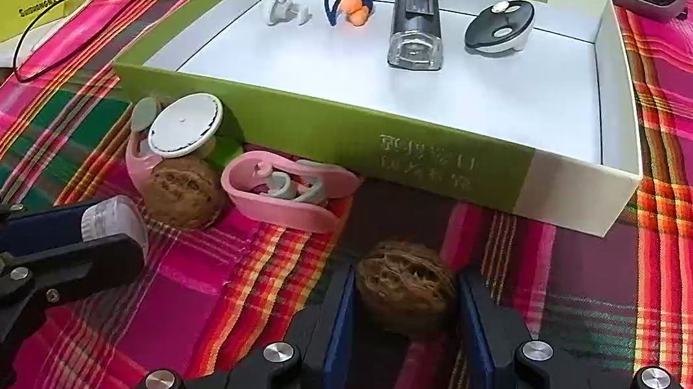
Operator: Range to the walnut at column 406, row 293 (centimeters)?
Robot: 10.5
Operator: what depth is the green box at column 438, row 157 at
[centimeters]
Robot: 13.3
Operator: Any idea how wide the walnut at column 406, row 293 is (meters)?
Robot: 0.030
